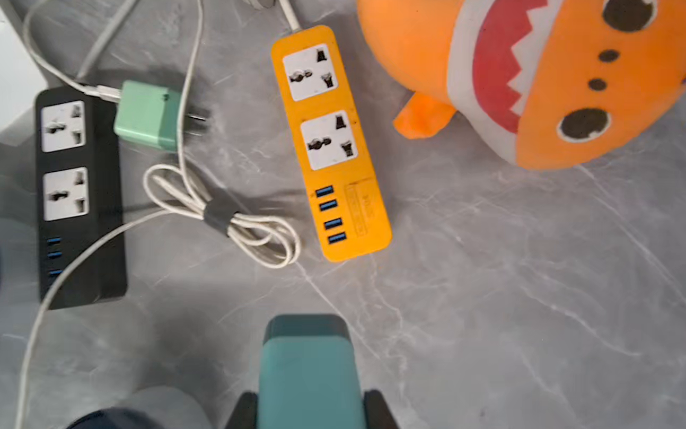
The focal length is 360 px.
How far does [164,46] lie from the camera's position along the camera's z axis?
0.294 m

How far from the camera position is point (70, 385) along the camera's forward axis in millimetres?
261

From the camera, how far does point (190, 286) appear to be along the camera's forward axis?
271 millimetres

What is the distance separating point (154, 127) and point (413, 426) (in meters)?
0.277

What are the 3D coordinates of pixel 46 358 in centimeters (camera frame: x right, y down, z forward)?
(-24.1, 10.9, 26.3)

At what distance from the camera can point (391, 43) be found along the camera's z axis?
248 mm

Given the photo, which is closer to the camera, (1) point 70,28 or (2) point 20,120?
(2) point 20,120

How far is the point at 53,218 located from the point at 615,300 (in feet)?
1.341

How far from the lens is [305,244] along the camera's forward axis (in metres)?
0.275

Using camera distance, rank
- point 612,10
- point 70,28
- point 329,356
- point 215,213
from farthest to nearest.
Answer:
point 70,28, point 215,213, point 612,10, point 329,356

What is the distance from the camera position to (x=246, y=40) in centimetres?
29.4

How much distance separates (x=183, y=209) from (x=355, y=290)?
146mm

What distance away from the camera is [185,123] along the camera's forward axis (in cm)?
27.6

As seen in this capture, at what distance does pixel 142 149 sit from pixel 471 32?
25.6cm

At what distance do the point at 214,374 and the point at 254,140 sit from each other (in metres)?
0.174

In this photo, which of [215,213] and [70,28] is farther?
[70,28]

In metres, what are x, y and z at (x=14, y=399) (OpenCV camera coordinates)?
(-0.266, 0.139, 0.259)

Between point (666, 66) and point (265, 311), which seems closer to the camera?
point (666, 66)

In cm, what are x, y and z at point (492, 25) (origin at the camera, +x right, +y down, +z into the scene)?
(8.2, -9.9, 21.1)

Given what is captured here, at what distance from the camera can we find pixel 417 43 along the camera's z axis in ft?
0.781

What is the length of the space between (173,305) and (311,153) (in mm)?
156

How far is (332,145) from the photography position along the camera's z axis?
251mm

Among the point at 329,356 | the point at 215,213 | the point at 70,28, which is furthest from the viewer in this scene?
the point at 70,28
